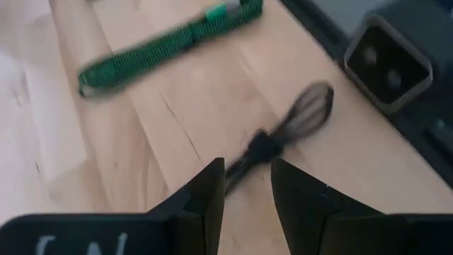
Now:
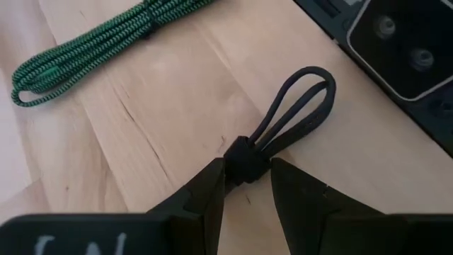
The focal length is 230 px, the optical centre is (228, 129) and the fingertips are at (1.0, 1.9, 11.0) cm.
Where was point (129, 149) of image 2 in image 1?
[169, 135]
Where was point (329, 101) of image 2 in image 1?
[329, 106]
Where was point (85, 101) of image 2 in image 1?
[133, 97]
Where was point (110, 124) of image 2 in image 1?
[153, 116]
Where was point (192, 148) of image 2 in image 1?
[220, 138]
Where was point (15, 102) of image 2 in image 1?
[79, 94]
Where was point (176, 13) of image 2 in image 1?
[212, 32]
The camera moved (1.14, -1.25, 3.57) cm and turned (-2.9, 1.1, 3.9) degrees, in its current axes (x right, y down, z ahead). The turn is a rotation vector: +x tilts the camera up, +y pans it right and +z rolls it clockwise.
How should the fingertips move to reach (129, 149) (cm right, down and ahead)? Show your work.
In image 1: (169, 135)
Lens distortion: small
Corrected for the turn = (169, 135) rotated by (2.9, -1.1, -3.9) degrees = (164, 128)
Disparity in x = 164 - 129 = 35 px
Pixels from centre = 164 - 228 = -64 px
Depth = (focal length * move right - pixels from centre * move ahead) / disparity = (230 * 1.14 - (-64) * 3.57) / 35 = (262.2 - (-228.48)) / 35 = 490.68 / 35 = 14.0 cm
Right of the camera = (x - centre x) * depth / focal length = (129 - 228) * 14.0 / 230 = -6.0 cm
Down from the camera = (y - centre y) * depth / focal length = (149 - 129) * 14.0 / 230 = 1.2 cm
Offset = (right, down, depth) - fingertips = (-6.0, 1.2, 14.0) - (1.0, 1.9, 11.0) = (-7.0, -0.7, 3.0) cm
If I closed now, would that point be between the fingertips? no
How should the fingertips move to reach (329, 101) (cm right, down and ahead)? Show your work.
In image 1: (329, 106)
Lens distortion: small, but the point shifts too little to triangulate reliably
Estimated depth ≈ 11.2 cm
Right of the camera = (x - centre x) * depth / focal length = (329 - 228) * 11.2 / 230 = 4.9 cm
Down from the camera = (y - centre y) * depth / focal length = (101 - 129) * 11.2 / 230 = -1.4 cm
Offset = (right, down, depth) - fingertips = (4.9, -1.4, 11.2) - (1.0, 1.9, 11.0) = (3.9, -3.3, 0.2) cm
If I closed now, would that point be between the fingertips? no
